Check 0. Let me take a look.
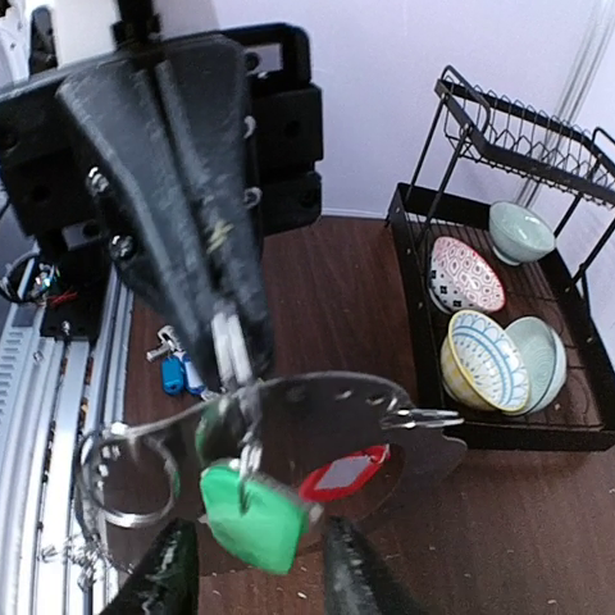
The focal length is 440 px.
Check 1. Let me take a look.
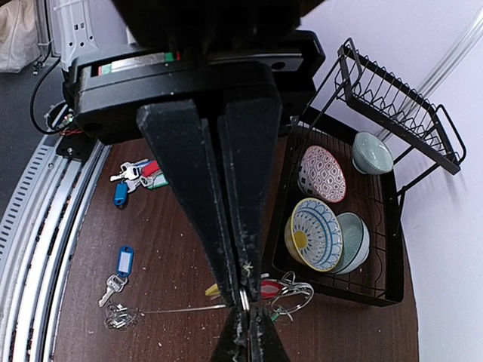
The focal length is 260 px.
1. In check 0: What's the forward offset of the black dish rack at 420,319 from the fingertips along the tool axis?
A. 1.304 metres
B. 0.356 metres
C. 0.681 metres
B
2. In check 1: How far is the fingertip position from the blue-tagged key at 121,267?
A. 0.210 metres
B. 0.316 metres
B
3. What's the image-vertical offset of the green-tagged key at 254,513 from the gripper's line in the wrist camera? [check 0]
up by 0.016 metres
